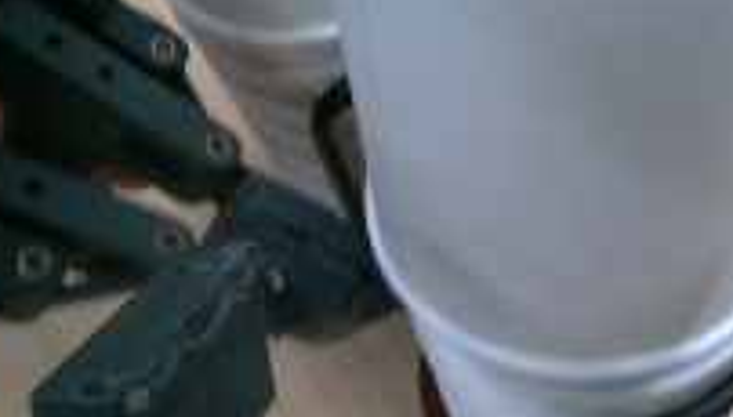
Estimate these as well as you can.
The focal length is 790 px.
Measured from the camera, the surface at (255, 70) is 19.5 centimeters away.
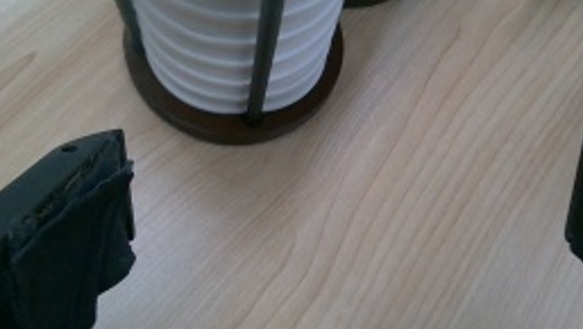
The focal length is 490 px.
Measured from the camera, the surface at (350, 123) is 24.3 centimeters away.
